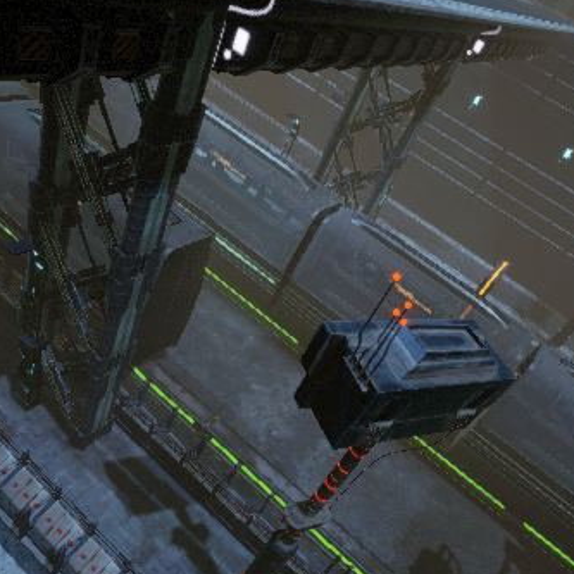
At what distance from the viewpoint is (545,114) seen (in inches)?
1201

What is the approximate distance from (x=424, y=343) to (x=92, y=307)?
12497mm

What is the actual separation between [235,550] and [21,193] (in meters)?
14.4

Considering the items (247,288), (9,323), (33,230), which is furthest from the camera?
(247,288)

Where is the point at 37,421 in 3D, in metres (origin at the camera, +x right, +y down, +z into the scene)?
(-6.89, 3.73, 14.63)

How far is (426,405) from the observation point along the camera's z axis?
7236 millimetres

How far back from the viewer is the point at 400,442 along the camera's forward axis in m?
21.1

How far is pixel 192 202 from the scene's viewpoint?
22280mm

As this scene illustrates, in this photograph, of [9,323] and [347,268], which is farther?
[347,268]

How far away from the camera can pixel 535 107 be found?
3074 centimetres

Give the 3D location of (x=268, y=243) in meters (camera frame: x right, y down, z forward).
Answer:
(-0.85, -1.72, 23.54)

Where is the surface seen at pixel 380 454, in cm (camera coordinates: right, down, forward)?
(342, 628, 2014)

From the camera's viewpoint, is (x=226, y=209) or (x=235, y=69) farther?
(x=226, y=209)

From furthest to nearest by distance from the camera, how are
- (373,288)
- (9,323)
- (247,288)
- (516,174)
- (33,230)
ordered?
(516,174) > (247,288) > (373,288) > (9,323) > (33,230)

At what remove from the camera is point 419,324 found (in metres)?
7.25

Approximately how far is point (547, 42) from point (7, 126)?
85.0ft

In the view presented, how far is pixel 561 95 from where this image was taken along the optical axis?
98.1ft

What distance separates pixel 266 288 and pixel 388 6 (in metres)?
12.9

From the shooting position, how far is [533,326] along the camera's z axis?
1194 inches

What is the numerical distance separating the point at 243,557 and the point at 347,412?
909 cm

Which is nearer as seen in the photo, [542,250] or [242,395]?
[242,395]

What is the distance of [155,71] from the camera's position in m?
7.95

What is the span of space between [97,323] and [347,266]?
8856 millimetres
